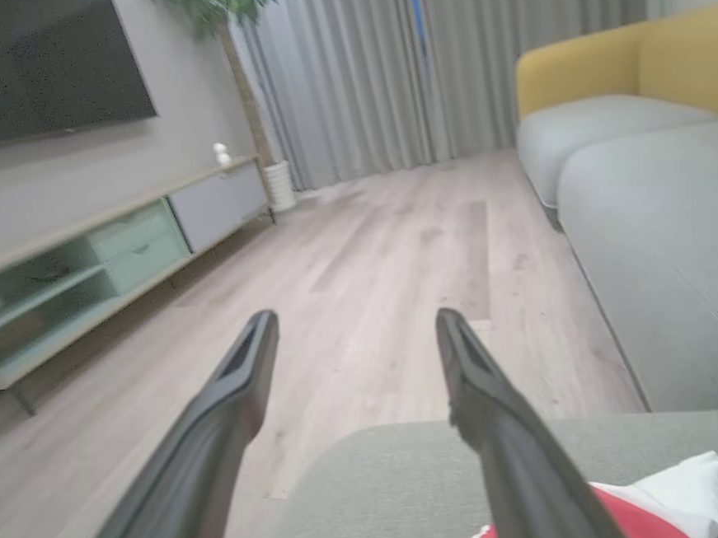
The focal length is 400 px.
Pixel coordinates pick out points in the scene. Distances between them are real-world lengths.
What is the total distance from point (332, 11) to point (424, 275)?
8.993ft

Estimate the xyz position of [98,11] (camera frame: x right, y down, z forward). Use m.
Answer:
(-1.348, -1.336, 2.074)

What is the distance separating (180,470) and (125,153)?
261.5 cm

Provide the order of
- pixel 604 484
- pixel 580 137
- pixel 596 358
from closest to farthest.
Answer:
1. pixel 604 484
2. pixel 596 358
3. pixel 580 137

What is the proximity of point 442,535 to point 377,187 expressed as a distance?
300.7 centimetres

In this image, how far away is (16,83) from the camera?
5.422 ft

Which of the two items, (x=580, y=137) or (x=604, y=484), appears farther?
(x=580, y=137)

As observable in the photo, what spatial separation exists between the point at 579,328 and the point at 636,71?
187.7 centimetres

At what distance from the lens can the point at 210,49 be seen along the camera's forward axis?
9.972 feet

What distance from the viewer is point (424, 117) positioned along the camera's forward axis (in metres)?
3.44

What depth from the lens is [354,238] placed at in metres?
2.19

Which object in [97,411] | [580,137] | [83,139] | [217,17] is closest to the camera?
[97,411]

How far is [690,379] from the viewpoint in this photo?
501 millimetres

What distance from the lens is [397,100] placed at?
11.259ft

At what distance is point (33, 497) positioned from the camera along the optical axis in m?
0.97

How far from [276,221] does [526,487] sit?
3.05 m

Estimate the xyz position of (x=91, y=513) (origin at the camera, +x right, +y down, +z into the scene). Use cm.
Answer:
(-61.9, 56.7, 87.5)

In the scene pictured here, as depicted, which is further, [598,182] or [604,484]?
[598,182]

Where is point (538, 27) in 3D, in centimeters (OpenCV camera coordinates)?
(130.8, -176.0, 298.2)

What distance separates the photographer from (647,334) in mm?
630

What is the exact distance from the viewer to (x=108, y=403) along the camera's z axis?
4.235 ft

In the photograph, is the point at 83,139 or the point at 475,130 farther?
the point at 475,130

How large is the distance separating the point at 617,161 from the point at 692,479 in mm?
993
